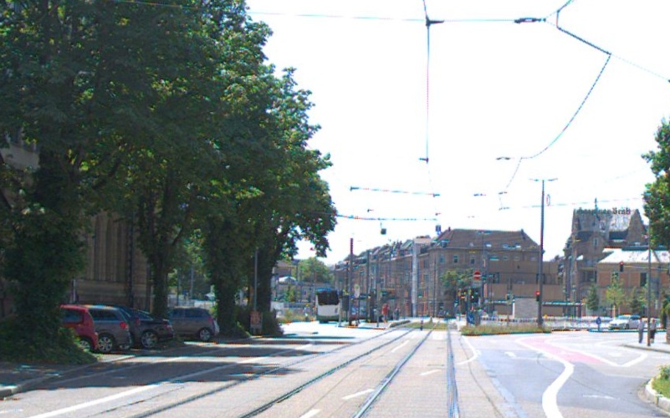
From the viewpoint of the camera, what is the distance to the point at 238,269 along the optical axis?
7022 cm

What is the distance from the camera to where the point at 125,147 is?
39.6m

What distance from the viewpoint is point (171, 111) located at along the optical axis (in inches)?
1466

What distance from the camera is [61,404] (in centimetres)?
2319

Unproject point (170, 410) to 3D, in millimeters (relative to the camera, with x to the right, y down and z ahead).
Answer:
(-2484, 2920, 20679)

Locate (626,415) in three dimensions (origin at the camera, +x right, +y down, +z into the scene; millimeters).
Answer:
(4707, 3192, 21411)

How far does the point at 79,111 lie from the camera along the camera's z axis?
34759 mm

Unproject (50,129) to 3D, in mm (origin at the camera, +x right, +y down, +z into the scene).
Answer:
(-7483, -1975, 37228)

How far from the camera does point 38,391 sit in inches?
1078

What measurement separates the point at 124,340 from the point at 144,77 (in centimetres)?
1148

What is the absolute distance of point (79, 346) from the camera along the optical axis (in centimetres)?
3846

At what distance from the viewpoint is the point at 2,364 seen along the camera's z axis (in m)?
35.6

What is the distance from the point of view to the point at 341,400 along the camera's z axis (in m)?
23.5
